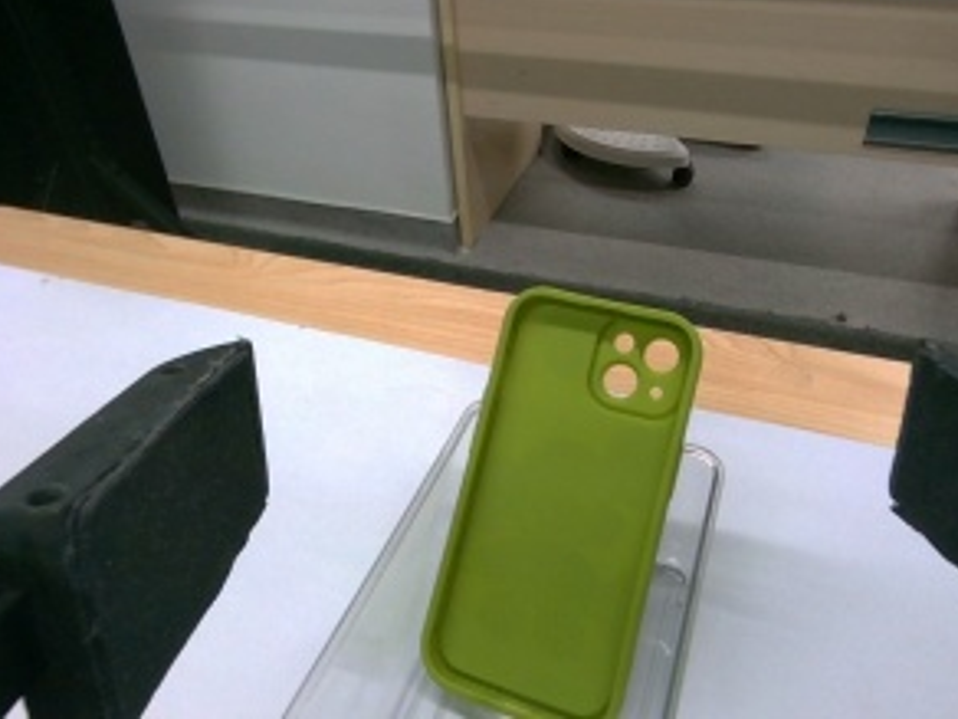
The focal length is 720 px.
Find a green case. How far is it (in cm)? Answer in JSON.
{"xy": [529, 635], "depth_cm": 26.0}
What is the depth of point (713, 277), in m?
1.59
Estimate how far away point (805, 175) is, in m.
1.96
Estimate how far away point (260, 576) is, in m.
0.31
